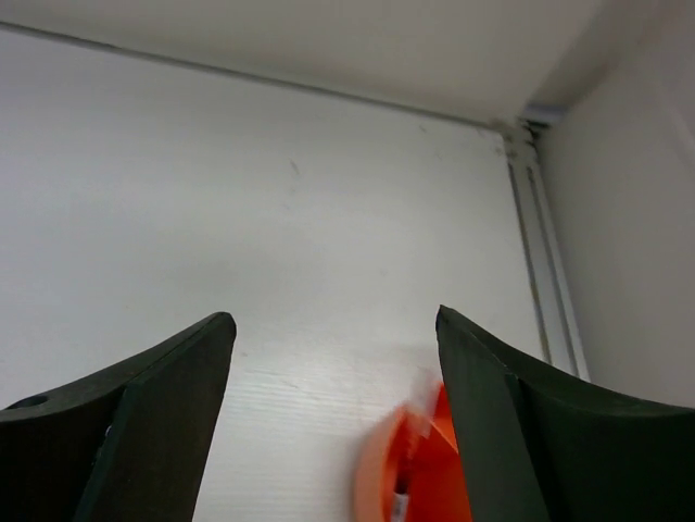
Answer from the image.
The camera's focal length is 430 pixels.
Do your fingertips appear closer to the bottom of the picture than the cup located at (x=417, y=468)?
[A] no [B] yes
[A]
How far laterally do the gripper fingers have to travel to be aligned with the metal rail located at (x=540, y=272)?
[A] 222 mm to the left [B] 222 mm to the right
[B]
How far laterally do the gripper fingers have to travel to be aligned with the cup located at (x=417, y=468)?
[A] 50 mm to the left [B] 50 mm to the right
[B]
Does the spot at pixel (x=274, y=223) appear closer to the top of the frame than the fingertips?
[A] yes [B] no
[A]
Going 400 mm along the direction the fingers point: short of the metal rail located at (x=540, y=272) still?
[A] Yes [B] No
[B]
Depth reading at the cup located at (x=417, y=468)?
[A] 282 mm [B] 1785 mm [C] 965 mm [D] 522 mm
[A]
